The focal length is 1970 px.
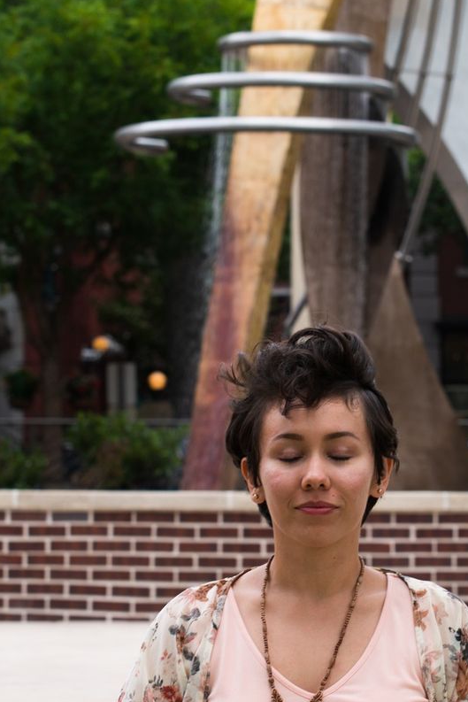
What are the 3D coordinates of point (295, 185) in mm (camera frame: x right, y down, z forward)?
(478, -1292, 15433)

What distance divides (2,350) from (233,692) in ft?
123

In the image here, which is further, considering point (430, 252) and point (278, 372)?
point (430, 252)

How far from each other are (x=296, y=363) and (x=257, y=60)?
10.6 metres

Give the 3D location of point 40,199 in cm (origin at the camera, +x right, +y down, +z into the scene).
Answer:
(-264, -206, 2712)

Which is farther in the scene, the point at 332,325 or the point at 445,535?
the point at 445,535

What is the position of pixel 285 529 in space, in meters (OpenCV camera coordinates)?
(0.09, 0.32, 3.57)

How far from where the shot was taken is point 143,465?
867 inches

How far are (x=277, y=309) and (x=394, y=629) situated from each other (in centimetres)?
3568

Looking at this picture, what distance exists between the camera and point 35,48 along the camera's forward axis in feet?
80.7

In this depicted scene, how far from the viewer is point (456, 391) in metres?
39.3

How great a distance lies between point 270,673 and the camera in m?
3.53

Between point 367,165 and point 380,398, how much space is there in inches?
480

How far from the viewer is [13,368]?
40.6m

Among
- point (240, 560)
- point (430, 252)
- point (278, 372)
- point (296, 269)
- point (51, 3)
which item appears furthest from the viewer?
point (430, 252)

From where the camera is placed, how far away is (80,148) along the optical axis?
1039 inches

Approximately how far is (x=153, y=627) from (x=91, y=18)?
69.0ft

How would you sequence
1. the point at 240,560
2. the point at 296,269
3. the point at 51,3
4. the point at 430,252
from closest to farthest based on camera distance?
the point at 240,560 < the point at 296,269 < the point at 51,3 < the point at 430,252

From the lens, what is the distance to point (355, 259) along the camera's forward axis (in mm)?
15530

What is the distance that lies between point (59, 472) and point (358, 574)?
1925cm

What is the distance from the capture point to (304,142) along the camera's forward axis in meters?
15.1

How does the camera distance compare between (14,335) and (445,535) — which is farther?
(14,335)

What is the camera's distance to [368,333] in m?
15.7
